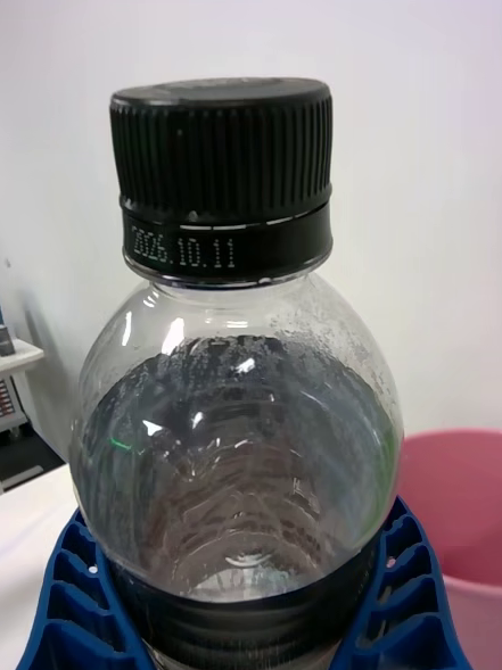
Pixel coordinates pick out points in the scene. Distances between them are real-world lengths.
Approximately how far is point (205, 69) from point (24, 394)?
2686mm

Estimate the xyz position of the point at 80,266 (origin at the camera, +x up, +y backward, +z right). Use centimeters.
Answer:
(20.4, -133.0, -51.1)

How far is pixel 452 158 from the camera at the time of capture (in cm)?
44.1

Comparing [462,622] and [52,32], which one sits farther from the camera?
[52,32]

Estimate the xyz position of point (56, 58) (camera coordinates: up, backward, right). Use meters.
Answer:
(0.638, -1.027, -0.448)

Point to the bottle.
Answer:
(238,460)

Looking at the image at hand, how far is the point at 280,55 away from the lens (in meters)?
0.557

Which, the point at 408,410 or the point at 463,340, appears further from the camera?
the point at 408,410

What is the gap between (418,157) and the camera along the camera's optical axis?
467 mm

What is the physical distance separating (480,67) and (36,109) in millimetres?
1186

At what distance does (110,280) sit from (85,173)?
270 millimetres

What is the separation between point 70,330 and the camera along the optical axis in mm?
1619

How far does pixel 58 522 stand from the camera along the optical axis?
2.328 feet

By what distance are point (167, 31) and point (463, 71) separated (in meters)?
0.494

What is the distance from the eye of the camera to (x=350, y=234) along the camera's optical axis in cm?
55.9

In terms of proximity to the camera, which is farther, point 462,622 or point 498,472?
point 498,472

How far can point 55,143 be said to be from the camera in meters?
1.185

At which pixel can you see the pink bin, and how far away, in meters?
(471, 517), 0.361 meters

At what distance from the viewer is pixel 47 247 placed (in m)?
1.509
